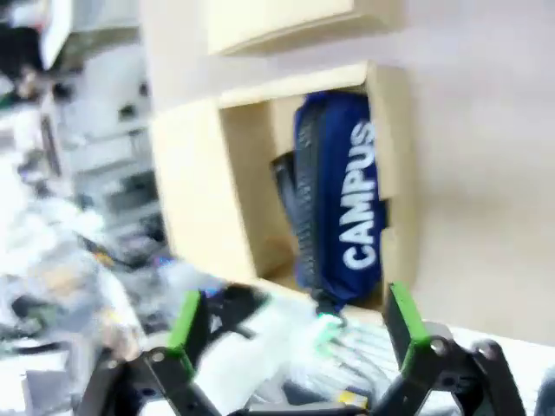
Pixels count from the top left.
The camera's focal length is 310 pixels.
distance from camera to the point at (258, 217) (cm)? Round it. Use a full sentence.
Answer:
The estimated depth of the point at (258, 217) from the camera is 41 cm.
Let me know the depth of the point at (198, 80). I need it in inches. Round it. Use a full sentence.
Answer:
The point at (198, 80) sits 18 in from the camera.
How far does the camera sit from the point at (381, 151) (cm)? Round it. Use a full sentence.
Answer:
The distance from the camera to the point at (381, 151) is 24 cm.
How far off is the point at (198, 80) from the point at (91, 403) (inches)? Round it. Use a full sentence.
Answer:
The segment joining the point at (91, 403) and the point at (198, 80) has a length of 19 in.
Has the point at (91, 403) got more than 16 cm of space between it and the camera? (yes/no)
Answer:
no
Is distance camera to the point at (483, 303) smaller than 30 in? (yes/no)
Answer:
yes
